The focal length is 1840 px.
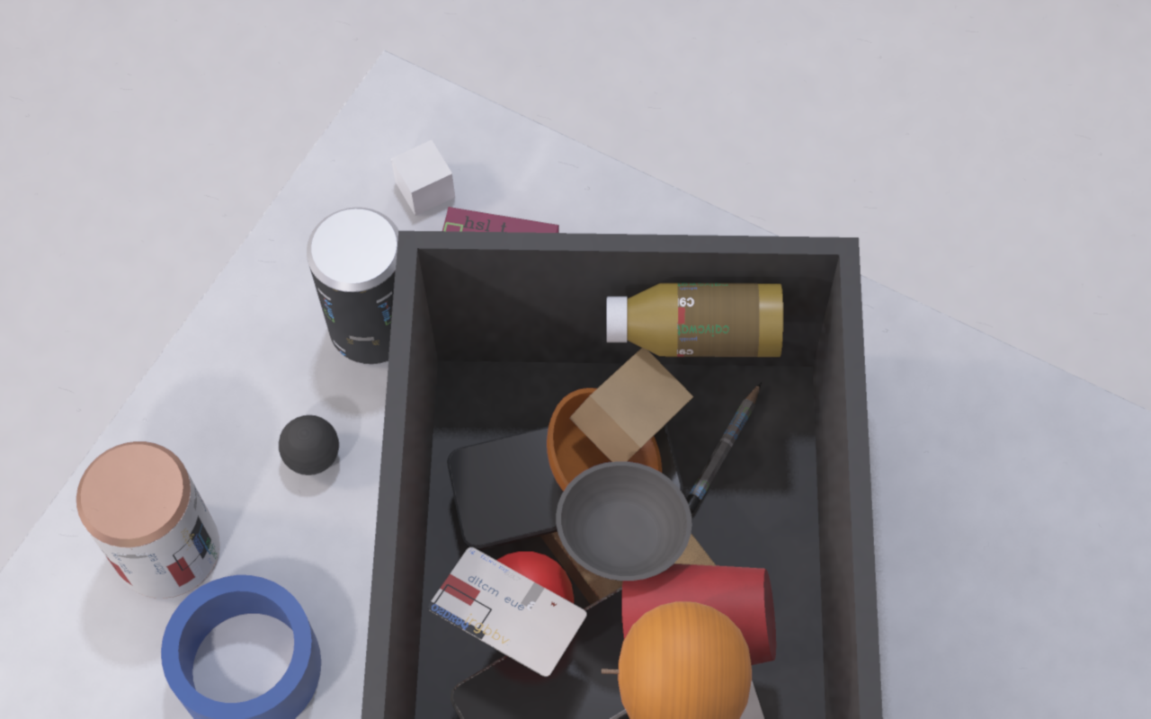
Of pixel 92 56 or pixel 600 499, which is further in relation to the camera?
pixel 92 56

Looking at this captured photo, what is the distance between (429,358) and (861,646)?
0.381m

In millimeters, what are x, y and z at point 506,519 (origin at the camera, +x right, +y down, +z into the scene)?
(-46, 108, 1240)

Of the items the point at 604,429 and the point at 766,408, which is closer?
the point at 604,429

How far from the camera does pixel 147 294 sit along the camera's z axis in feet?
7.516

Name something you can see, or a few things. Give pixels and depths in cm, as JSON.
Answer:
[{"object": "card", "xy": [507, 611], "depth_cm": 113.6}, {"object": "ball", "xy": [308, 445], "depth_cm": 127.4}]

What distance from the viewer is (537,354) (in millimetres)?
1330

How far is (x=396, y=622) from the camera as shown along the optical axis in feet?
3.643

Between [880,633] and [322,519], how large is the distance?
0.396m

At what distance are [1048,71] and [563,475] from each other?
1.460 metres

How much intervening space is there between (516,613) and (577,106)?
1.360 m

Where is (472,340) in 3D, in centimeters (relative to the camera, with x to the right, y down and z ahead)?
(-7.4, -1.4, 131.2)

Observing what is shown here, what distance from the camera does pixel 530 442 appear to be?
126.0 centimetres

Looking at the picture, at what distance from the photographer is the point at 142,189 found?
7.737 ft

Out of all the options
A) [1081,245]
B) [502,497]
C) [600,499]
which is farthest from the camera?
[1081,245]

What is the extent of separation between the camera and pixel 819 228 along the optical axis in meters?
2.320

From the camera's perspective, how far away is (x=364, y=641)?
125.4 cm

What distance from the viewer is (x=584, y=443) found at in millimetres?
1237
